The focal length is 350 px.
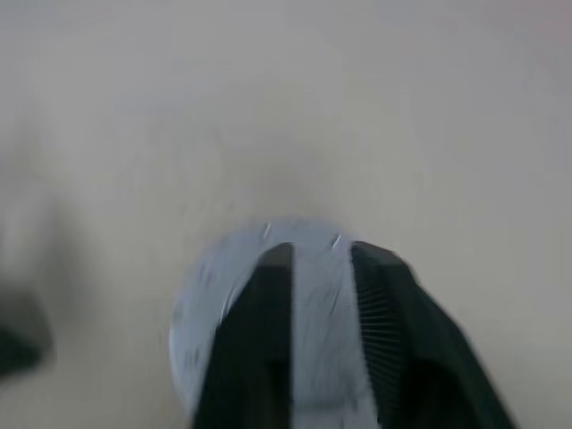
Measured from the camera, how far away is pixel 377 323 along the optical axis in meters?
0.08

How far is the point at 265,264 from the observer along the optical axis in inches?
3.28

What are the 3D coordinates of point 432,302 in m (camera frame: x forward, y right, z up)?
(0.069, 0.029, -0.017)

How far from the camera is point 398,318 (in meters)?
0.07

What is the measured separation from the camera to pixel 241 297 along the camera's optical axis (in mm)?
72

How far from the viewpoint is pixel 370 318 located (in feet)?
0.26

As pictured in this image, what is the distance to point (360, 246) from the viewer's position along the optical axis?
0.10 m

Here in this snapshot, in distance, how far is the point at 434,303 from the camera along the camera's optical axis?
7.0 cm

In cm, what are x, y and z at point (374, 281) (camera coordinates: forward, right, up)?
(7.7, 2.0, -1.4)

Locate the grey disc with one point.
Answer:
[305,305]

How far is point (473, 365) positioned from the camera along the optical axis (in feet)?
0.20
